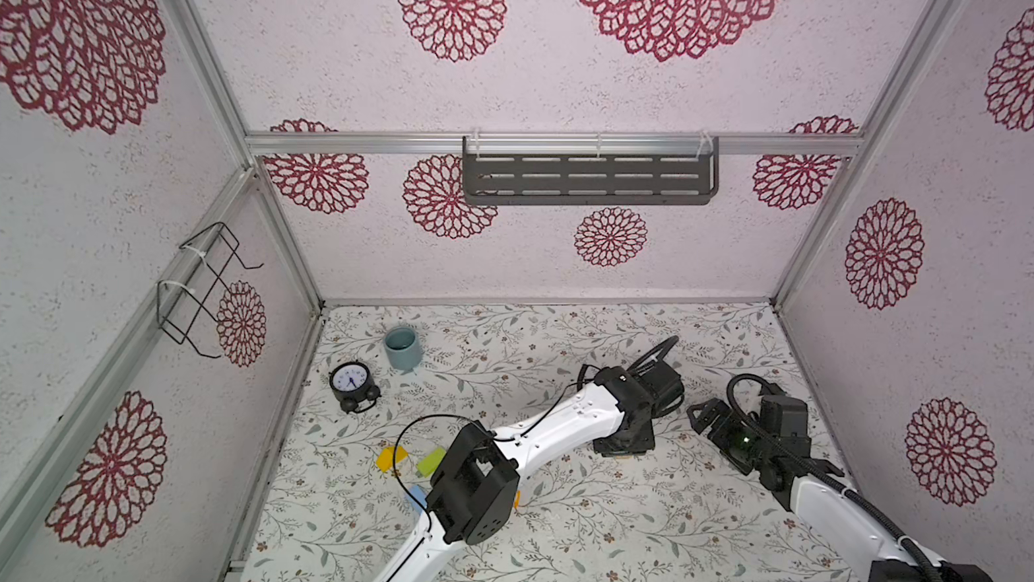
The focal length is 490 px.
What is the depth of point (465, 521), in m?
0.57
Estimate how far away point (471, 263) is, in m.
1.19
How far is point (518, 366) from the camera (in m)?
1.12
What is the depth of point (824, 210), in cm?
106.3
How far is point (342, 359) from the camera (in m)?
1.13
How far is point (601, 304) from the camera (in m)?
1.25
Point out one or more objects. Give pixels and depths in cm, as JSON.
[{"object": "black alarm clock", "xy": [352, 382], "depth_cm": 105.0}, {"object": "teal ceramic cup", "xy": [404, 351], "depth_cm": 106.4}]
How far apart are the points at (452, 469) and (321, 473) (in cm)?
48.9
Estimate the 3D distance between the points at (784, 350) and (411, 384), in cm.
86.0
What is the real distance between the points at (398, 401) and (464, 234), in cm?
40.8
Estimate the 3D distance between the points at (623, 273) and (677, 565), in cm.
68.5
